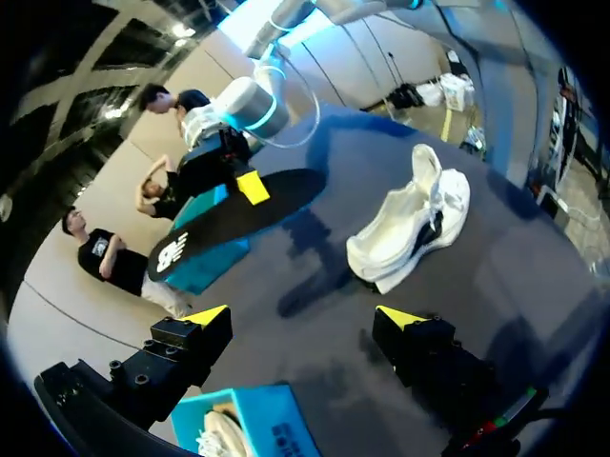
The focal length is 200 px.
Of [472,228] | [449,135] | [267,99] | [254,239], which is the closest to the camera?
[472,228]

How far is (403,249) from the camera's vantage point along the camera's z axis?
0.268 meters

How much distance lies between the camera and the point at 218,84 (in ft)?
5.301

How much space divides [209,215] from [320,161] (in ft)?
1.700

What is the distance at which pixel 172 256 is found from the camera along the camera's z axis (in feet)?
0.671

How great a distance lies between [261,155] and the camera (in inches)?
39.25

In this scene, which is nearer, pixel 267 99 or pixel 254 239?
pixel 267 99

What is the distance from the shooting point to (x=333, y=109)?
34.03 inches

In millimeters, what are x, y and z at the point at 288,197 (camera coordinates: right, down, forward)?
(-17, -42, 232)

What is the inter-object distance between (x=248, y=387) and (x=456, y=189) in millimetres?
589

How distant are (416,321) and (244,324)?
485mm

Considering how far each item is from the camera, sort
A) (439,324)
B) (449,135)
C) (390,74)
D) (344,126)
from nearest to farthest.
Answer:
(439,324), (344,126), (449,135), (390,74)

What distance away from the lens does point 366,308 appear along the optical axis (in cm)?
33.3

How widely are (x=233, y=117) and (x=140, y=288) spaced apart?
153.3cm

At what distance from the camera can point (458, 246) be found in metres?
0.284

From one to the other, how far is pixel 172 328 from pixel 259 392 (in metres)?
0.307

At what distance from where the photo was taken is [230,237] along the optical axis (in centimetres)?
19.9

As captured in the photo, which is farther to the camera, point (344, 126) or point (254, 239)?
point (344, 126)

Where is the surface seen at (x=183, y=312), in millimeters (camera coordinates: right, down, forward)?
(-1031, 685, 1417)

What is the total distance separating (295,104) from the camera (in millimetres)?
1897

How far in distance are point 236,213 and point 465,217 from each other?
15.20 inches

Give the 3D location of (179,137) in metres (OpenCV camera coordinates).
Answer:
(-1.569, -1.216, 1.996)

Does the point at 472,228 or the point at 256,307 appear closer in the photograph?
the point at 472,228
